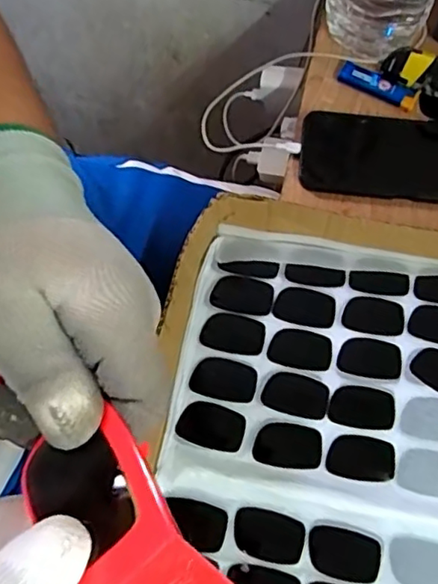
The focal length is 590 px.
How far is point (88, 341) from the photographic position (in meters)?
0.227

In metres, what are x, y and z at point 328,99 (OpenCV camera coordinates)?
(0.109, -0.192, 0.553)

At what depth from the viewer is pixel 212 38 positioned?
32.07 inches

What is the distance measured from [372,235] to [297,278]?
7.1 cm

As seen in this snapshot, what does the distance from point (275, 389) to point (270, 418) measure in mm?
21

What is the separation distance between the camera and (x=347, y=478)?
44.0 centimetres

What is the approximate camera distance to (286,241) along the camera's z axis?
1.620 ft

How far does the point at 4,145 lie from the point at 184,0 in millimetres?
602

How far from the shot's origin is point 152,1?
0.779 m

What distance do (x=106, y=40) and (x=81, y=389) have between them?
0.809 m

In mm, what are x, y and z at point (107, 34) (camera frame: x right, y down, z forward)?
(-169, -401, 881)

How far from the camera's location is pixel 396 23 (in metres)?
0.521

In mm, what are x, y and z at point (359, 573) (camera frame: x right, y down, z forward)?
(98, 189, 421)

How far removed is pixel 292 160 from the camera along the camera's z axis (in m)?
0.534

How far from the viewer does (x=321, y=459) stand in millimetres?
446

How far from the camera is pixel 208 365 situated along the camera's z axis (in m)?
0.468
